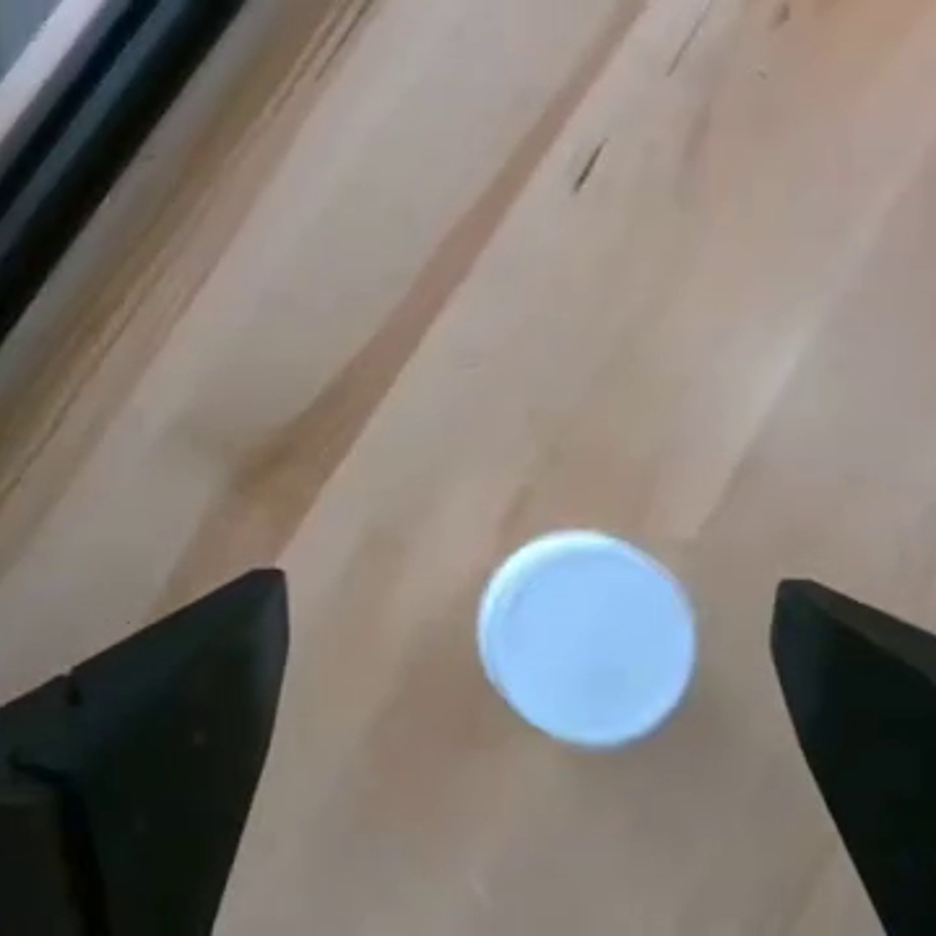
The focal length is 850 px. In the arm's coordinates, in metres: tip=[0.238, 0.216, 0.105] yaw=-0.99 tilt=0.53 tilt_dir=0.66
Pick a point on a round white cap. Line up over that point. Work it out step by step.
Round white cap: pixel (586, 612)
Where the gripper would land: (538, 624)
Error right in the image ≈ 0.008 m
Error up in the image ≈ 0.002 m
Image right, in the arm's axes = (cos(yaw), sin(yaw)) = (cos(-0.99), sin(-0.99)) = (0.549, -0.836)
Image up, in the arm's axes = (-sin(yaw), cos(yaw)) = (0.836, 0.549)
Move = error right * image right + error up * image up = 0.008 * (0.549, -0.836) + 0.002 * (0.836, 0.549) = (0.006, -0.006) m
Target = tip + move = (0.238, 0.216) + (0.006, -0.006) = (0.244, 0.210) m
Length of the move = sqrt(0.006^2 + (-0.006)^2) = 0.008 m
Lined up to begin with (within 0.02 m)? 0.008 < 0.02, so yes
